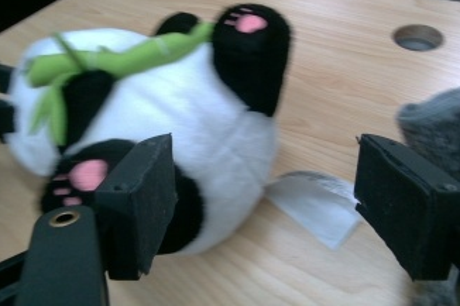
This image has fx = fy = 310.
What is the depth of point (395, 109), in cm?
26.8
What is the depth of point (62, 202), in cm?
11.8
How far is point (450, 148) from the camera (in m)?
0.178
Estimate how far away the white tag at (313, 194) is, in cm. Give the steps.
True size ≈ 5.8 cm
Endpoints: (287, 173), (354, 227)
Apparent size = √((354 − 287)² + (227 − 173)²) = 86 px
Depth = focal length × true size / apparent size = 310 × 5.8 / 86 = 20.9 cm
